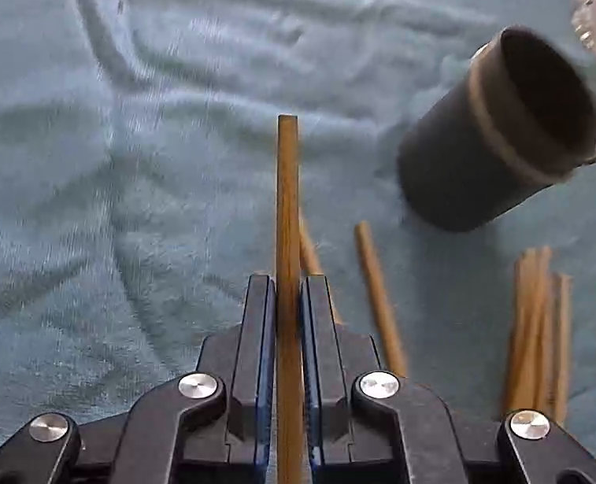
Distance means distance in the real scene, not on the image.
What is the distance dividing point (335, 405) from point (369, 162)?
21.6cm

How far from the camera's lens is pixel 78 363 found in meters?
0.189

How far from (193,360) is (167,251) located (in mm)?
52

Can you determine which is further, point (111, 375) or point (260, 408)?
point (111, 375)

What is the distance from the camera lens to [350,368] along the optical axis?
0.090 m

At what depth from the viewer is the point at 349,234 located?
25.7 centimetres

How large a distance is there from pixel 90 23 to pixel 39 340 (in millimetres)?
184

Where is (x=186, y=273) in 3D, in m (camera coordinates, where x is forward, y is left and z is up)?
(0.219, 0.051, -0.015)

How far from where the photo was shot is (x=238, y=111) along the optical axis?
10.25 inches

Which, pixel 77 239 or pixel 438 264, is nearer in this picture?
pixel 77 239

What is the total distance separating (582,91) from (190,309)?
9.19 inches

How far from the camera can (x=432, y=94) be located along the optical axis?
0.320 m

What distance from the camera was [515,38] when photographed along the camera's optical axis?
215 mm

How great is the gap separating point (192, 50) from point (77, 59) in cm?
6.9

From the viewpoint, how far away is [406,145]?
0.902 feet

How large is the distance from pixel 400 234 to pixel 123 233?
0.485ft

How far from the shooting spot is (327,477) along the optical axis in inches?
2.81

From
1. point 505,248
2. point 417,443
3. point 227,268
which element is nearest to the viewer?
point 417,443

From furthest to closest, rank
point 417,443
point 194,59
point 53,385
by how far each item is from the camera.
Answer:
point 194,59 > point 53,385 > point 417,443

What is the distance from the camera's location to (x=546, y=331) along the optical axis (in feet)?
0.898

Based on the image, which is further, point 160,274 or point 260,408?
point 160,274

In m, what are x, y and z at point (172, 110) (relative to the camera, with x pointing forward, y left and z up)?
(0.246, 0.068, 0.069)

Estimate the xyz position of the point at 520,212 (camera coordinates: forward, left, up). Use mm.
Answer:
(308, -153, 16)
